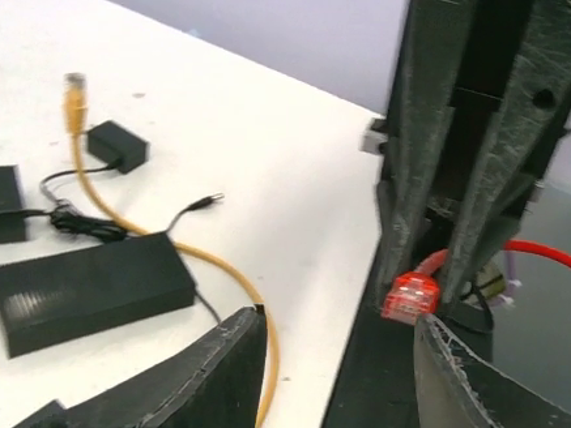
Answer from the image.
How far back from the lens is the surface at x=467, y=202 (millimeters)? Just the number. 181
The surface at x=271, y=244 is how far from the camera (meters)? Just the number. 0.560
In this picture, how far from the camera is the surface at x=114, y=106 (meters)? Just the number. 0.662
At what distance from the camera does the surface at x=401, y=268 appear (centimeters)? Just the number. 18.0
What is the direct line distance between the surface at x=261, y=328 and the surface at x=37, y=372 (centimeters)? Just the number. 32.4
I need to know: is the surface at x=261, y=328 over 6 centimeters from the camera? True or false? true
